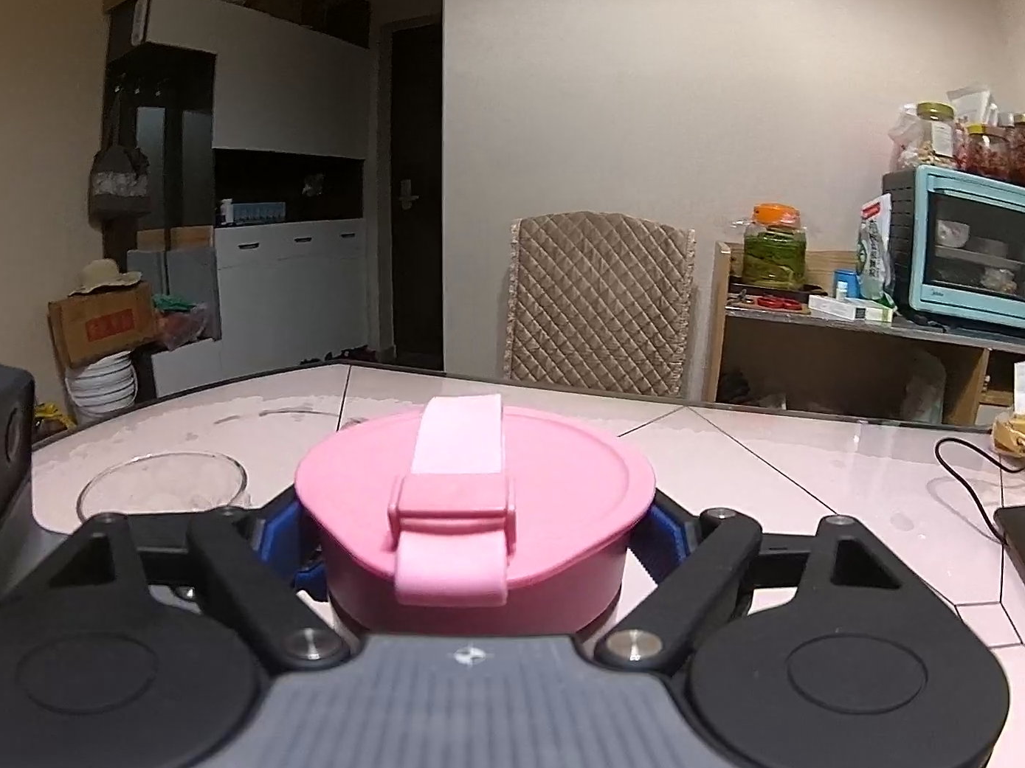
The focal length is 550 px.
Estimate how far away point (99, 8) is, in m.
1.59
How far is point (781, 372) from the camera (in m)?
1.09
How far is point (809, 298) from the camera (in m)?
0.93
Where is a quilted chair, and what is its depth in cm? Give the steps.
Location: (600, 301)
Edges: (508, 295), (691, 309)
Span in the image = √((691 − 508)² + (309 − 295)²) = 184 px
Real span ≈ 41.4 cm
Distance from the camera = focal length × real span / span in the image = 550 × 41.4 / 184 = 123.8 cm
